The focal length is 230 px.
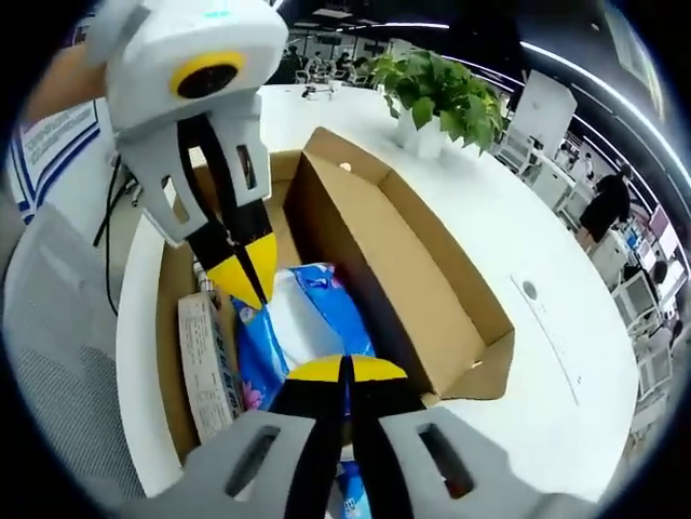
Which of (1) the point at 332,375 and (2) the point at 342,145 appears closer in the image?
(1) the point at 332,375

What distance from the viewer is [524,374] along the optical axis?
19.9cm

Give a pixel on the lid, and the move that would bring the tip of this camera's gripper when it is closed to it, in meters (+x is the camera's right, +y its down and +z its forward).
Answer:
(416, 270), offset (0.058, -0.041, 0.089)

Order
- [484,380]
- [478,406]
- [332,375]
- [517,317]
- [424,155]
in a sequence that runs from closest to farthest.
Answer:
[332,375] → [484,380] → [478,406] → [517,317] → [424,155]

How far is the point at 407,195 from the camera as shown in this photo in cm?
32.0

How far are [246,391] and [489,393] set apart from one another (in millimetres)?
157

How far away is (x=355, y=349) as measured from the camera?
0.148 meters

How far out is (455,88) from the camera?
1.192 ft

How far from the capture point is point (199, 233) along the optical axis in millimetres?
101

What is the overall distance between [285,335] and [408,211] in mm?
245

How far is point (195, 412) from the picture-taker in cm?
9.3

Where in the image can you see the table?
(561, 356)

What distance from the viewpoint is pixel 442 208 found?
399mm

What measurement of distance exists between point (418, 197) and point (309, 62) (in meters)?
6.084

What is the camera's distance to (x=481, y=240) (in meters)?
0.357

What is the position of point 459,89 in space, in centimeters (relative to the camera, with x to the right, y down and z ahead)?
(25.5, -37.6, 36.3)

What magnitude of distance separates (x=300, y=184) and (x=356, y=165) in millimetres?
98

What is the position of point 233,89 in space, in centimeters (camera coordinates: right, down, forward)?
(-4.7, -7.0, 6.8)

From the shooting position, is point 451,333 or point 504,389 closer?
point 504,389
